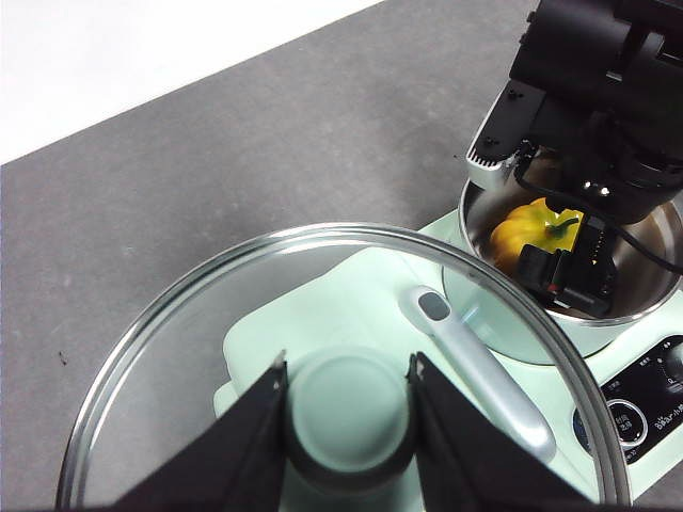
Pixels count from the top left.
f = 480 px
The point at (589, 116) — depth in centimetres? approx. 25.8 cm
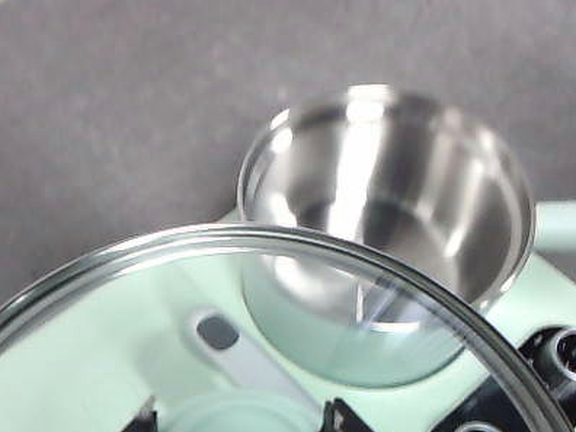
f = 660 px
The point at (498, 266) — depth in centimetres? approx. 36.6 cm
